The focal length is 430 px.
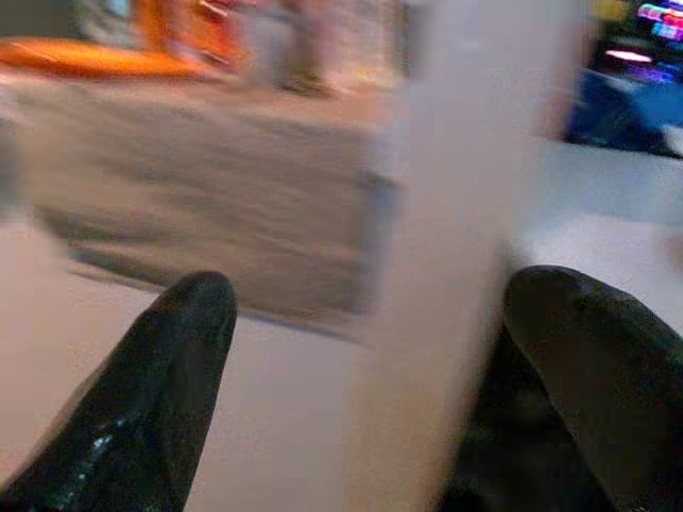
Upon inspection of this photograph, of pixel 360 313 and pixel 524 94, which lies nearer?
pixel 524 94

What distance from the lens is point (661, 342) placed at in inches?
2.58

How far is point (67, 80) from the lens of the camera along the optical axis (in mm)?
359

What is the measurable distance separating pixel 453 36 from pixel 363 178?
0.11 meters

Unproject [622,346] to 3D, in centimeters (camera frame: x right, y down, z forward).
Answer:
(4.5, 1.5, 6.8)

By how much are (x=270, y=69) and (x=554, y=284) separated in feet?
1.50

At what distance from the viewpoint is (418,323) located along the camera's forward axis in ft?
1.18

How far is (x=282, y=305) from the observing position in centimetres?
38.2

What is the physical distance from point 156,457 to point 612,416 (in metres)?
0.07

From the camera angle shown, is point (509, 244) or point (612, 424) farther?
point (509, 244)

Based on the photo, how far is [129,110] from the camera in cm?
33.5

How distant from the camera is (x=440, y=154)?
29.3cm

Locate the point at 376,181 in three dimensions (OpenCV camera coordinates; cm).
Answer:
(2.6, -5.1, 31.2)

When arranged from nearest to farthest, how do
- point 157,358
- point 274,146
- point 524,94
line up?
1. point 157,358
2. point 524,94
3. point 274,146

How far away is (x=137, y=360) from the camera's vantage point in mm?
64

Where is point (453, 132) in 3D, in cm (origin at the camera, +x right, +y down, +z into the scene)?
(7.5, -8.0, 28.5)

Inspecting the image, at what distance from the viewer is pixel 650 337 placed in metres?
0.07

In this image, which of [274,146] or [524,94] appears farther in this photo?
[274,146]

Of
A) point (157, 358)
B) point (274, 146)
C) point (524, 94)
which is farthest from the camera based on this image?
point (274, 146)

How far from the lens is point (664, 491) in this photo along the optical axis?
6.2 cm

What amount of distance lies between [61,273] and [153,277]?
0.432 feet

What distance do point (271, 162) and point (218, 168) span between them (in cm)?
4.6

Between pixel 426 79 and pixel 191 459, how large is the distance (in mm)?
263
